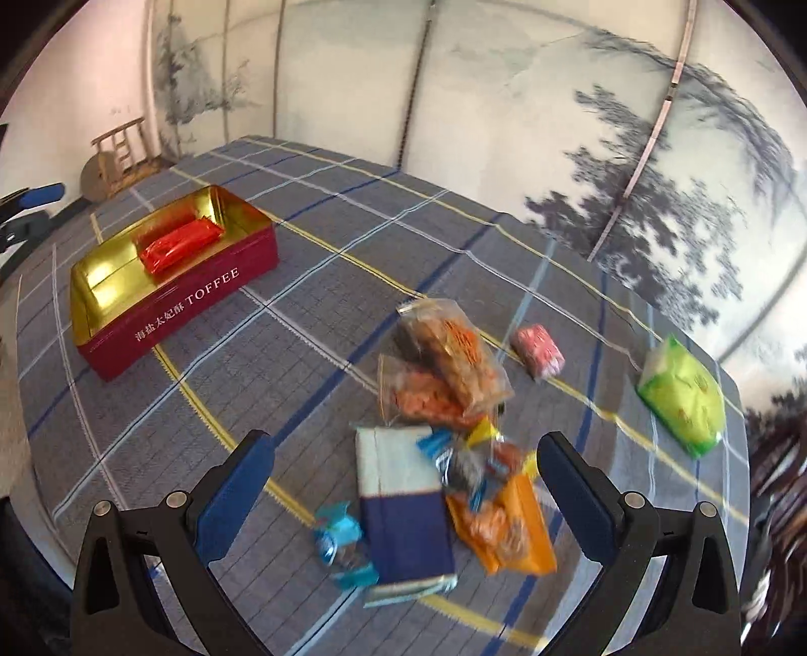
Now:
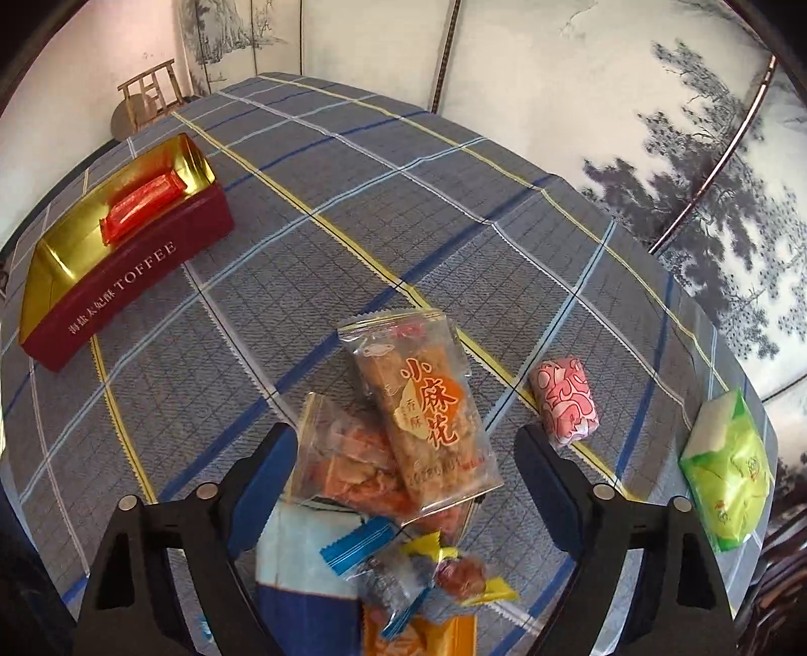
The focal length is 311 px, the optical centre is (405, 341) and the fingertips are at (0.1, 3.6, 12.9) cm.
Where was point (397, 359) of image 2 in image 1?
[438, 321]
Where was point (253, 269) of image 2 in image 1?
[307, 289]
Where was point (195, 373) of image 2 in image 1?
[276, 361]
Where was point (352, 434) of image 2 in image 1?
[414, 375]
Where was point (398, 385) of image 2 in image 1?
[443, 333]
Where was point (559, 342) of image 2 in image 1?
[526, 321]
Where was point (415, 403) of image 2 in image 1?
[454, 342]
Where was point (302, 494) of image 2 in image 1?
[388, 419]
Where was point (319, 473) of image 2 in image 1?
[400, 399]
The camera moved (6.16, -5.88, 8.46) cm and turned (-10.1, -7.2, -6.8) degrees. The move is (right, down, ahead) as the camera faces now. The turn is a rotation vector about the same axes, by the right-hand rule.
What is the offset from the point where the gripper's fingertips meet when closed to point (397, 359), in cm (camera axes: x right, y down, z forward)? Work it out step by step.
Match in image 1: (438, 321)
Lens distortion: small
With the camera's turn undone = (438, 321) rotated by (10.1, 7.2, 6.8) degrees = (485, 270)
Disparity in y = 270 - 359 = -89 px
Pixels from centre = 270 - 341 = -71 px
Depth = (focal length * move down - pixels from centre * move ahead) / disparity = (311 * (-5.88) - (-71) * 8.46) / (-89) = (-1828.68 - (-600.66)) / (-89) = -1228.02 / (-89) = 13.8 cm
Right of the camera = (x - centre x) * depth / focal length = (397 - 405) * 13.8 / 311 = -0.4 cm
Down from the camera = (y - centre y) * depth / focal length = (359 - 341) * 13.8 / 311 = 0.8 cm
Offset = (right, down, depth) - fingertips = (-0.4, 0.8, 13.8) - (0.1, 3.6, 12.9) = (-0.5, -2.8, 0.9) cm
Between the fingers? no
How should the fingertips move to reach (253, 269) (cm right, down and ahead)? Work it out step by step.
Match in image 1: (307, 289)
Lens distortion: too large to triangulate
Estimated depth ≈ 20.7 cm
Right of the camera ≈ -11.3 cm
Down from the camera ≈ -5.4 cm
Offset = (right, down, depth) - fingertips = (-11.3, -5.4, 20.7) - (0.1, 3.6, 12.9) = (-11.4, -9.0, 7.8) cm
Between the fingers? no
